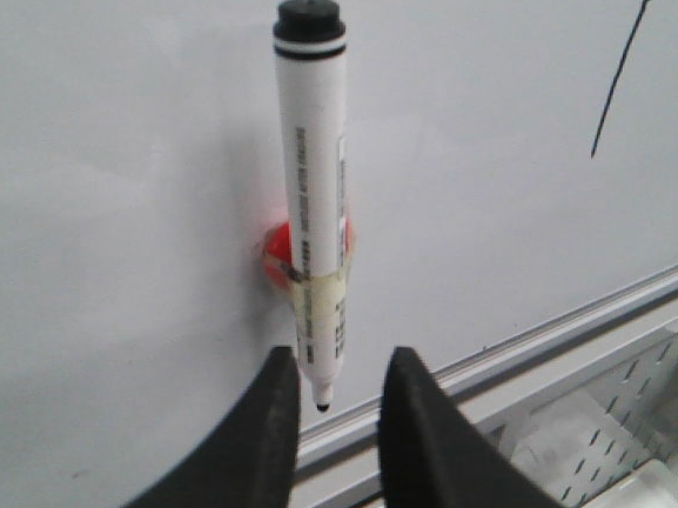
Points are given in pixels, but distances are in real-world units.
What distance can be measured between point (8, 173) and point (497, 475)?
115 millimetres

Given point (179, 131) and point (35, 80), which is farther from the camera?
point (179, 131)

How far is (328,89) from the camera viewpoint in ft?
0.419

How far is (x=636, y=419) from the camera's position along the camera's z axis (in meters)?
0.525

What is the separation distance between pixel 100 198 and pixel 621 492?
64.7cm

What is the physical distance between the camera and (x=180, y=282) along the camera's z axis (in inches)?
6.61

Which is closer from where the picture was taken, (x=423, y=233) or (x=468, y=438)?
(x=468, y=438)

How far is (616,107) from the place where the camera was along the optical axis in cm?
22.5

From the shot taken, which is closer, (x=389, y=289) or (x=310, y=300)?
(x=310, y=300)

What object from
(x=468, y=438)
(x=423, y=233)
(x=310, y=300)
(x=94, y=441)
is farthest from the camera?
(x=423, y=233)

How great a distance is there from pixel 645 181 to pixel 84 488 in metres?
0.264

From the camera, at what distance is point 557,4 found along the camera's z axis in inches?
7.01

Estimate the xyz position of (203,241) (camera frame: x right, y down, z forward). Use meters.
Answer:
(-0.038, -0.004, 0.163)

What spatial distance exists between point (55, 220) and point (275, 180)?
56mm

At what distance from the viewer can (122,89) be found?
12.8 centimetres

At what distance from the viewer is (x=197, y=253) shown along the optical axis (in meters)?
0.165

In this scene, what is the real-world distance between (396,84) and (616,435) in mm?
471

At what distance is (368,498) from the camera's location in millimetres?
321

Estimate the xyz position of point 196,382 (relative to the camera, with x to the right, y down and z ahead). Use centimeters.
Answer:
(-4.7, 4.2, 19.6)

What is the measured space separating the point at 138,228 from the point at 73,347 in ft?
0.132

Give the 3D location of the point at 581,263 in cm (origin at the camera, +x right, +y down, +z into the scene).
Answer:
(11.9, 0.5, 28.6)

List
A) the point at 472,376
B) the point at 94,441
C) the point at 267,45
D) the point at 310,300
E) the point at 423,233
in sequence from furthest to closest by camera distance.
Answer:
the point at 472,376 > the point at 423,233 > the point at 94,441 > the point at 310,300 > the point at 267,45

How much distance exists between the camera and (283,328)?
0.663 feet
